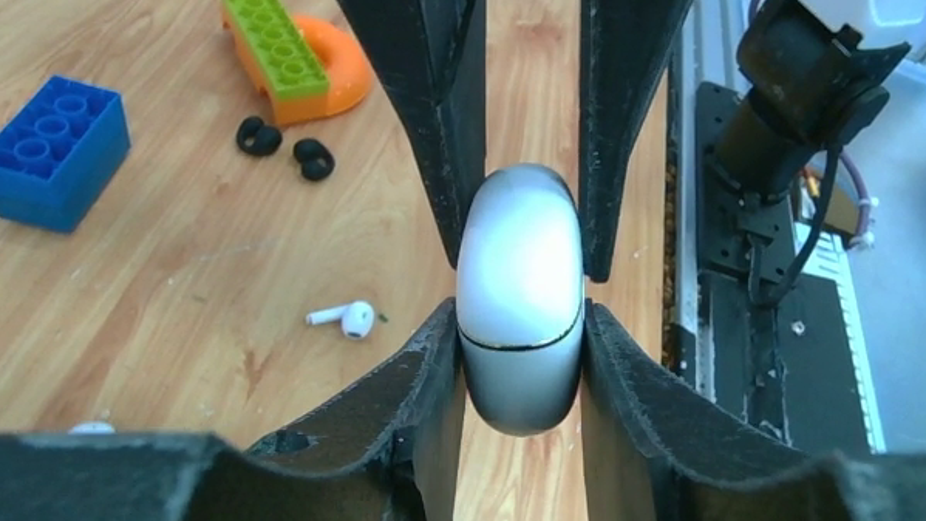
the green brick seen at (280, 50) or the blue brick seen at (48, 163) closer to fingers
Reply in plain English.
My pick is the blue brick.
